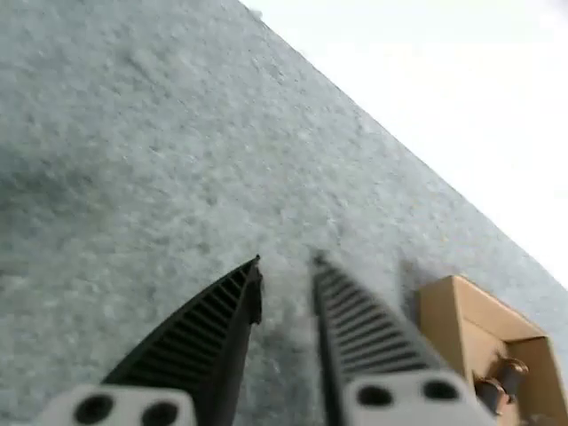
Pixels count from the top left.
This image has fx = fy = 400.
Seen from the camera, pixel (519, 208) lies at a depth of 0.530 m.
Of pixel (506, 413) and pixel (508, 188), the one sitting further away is pixel (508, 188).
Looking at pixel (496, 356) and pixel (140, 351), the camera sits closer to pixel (140, 351).
